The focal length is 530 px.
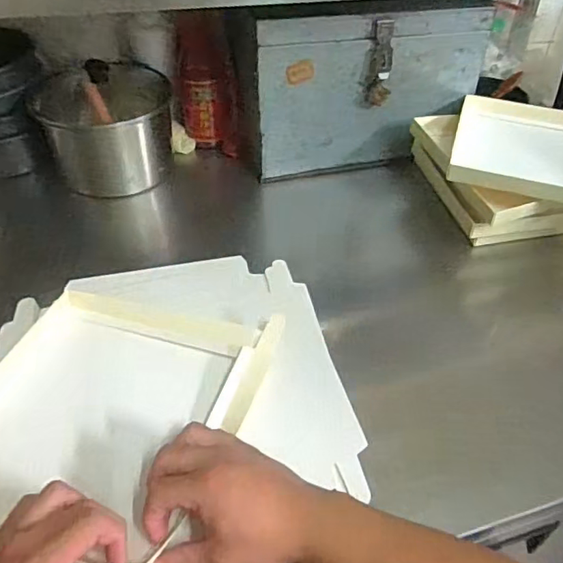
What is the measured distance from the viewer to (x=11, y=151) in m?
0.807

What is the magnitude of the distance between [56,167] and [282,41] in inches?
15.29

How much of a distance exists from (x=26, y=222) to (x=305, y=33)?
20.55 inches

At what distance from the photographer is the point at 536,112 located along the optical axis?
784 mm

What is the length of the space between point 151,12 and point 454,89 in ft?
1.567

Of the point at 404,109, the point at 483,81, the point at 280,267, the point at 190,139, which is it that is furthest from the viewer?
the point at 483,81

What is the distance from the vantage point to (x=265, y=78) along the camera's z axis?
2.289ft

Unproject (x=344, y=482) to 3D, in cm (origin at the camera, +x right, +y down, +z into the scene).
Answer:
(5.8, 17.9, 48.9)

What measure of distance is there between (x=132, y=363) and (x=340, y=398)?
0.219 m

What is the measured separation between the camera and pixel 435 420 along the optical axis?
1057 mm

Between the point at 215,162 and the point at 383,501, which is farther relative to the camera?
the point at 383,501

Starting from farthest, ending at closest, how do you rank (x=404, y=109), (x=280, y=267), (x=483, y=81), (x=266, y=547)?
(x=483, y=81) → (x=404, y=109) → (x=280, y=267) → (x=266, y=547)

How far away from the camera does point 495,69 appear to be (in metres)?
0.968

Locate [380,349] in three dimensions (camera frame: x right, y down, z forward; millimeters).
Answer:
(203, 137, 1083)

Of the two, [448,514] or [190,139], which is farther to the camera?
[448,514]

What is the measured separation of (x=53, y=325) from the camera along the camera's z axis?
0.588m

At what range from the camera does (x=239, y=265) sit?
68.3 centimetres

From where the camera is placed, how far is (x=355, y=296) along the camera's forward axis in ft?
3.478

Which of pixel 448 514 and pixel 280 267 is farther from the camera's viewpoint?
pixel 448 514

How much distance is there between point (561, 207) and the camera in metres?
0.657

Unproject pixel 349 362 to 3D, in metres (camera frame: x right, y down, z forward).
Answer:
(0.143, 0.165, 1.104)

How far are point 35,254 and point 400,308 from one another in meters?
0.654

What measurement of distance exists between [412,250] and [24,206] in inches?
25.48
